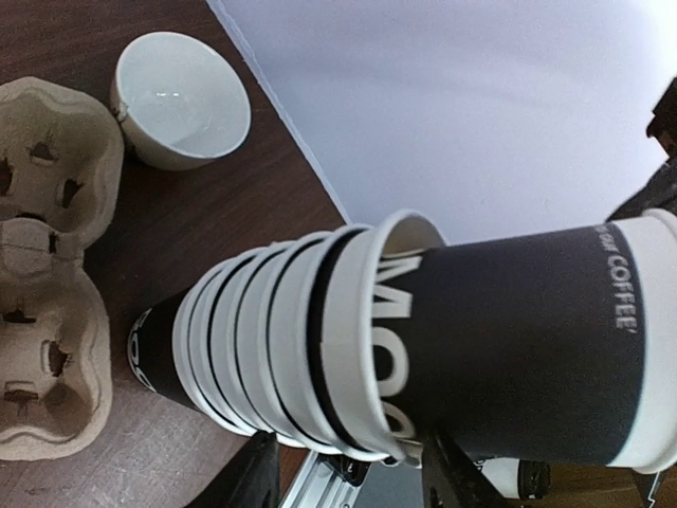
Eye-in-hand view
Q: Depth reading at pixel 408,188, in mm?
A: 465 millimetres
Q: Tell me the distance between pixel 289,338 and pixel 259,109. Report lengths in mm.
A: 349 millimetres
Q: what depth is pixel 337,26 at
Report lengths in mm.
A: 371 millimetres
Q: I want to know how far pixel 144,477 is from the camera. Report lengths in mm.
A: 184 millimetres
Q: Can you measure pixel 337,26 to pixel 102,252, in mm?
A: 363 millimetres
